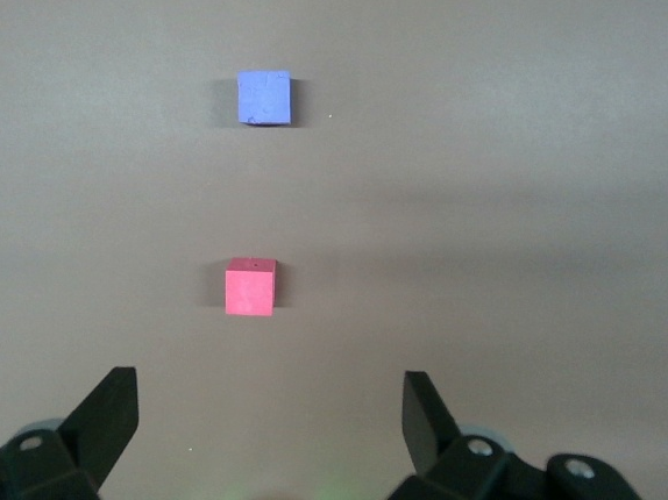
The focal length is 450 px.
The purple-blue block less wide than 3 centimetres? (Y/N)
N

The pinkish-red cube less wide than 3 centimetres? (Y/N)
N

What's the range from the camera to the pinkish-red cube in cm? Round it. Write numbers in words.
Fifty-seven centimetres

